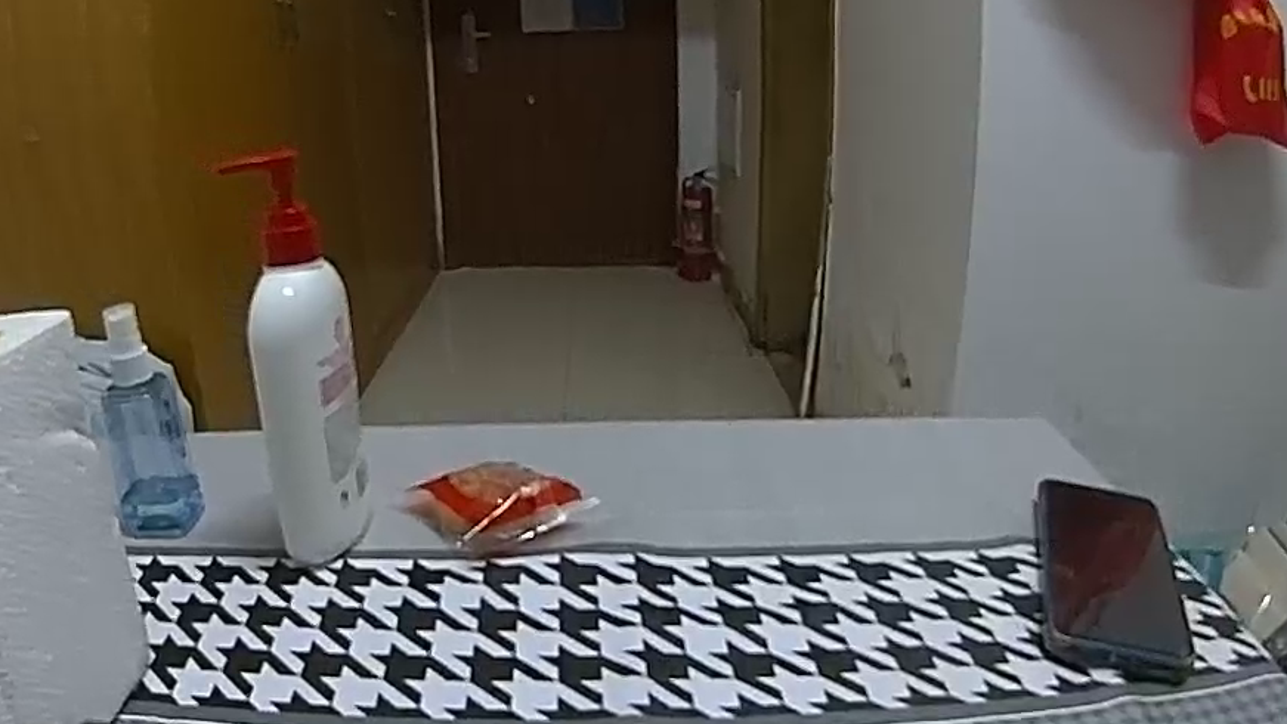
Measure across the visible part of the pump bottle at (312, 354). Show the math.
Physical size: about 5.1 cm
Edges: (249, 365), (353, 348)
Size in the image = sqrt((353 - 249)^2 + (365 - 348)^2) = 105 px
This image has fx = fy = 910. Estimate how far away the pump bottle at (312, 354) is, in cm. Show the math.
Distance = focal length * physical size / size in the image = 910 * 5.1 / 105 = 44.2 cm
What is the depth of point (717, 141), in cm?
360.4
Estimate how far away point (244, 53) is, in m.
1.652
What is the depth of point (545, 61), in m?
3.548
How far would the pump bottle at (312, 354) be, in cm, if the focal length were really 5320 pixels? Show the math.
Distance = focal length * physical size / size in the image = 5320 * 5.1 / 105 = 258.4 cm
